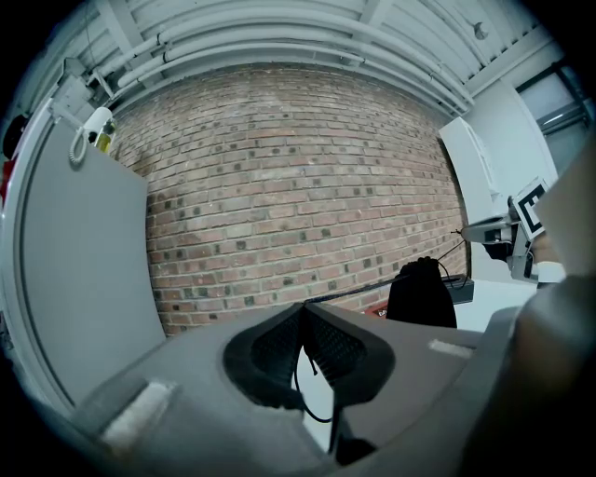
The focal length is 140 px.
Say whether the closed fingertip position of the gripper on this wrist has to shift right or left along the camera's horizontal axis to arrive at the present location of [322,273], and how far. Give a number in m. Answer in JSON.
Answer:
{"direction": "right", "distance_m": 0.087}

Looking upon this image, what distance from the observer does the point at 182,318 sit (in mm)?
474

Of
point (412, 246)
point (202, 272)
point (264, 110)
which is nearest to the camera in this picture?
point (202, 272)

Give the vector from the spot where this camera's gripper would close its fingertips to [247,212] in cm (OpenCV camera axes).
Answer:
(-22.8, -14.9, 44.6)

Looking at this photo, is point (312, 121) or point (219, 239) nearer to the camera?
point (219, 239)

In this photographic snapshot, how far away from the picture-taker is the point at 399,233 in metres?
0.670

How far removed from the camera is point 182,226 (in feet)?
1.660

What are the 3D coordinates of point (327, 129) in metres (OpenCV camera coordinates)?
(0.143, -0.570, 0.644)

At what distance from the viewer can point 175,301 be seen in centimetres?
47.6

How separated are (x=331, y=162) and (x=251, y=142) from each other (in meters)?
0.398

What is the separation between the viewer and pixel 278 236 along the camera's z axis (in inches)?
22.46

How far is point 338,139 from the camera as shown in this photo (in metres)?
0.649

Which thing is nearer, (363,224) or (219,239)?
(219,239)

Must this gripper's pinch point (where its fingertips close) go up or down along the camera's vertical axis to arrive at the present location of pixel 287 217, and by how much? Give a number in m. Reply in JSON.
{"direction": "up", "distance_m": 0.131}

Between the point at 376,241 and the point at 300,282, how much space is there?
0.416 m

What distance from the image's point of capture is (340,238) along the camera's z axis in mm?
612

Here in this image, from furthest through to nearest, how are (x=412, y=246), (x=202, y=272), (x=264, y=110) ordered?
(x=412, y=246) → (x=264, y=110) → (x=202, y=272)

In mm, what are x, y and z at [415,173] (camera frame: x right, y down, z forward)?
(760, -412, 730)

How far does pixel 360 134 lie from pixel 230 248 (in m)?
0.914

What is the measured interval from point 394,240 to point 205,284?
3.029ft

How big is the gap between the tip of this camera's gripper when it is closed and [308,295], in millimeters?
506

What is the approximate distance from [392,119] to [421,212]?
0.720 meters

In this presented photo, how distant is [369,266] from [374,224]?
0.207m

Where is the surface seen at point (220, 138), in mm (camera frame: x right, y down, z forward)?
(-394, -480, 553)

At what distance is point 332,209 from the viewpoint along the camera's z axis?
615 millimetres

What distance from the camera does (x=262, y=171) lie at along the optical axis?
0.576 meters
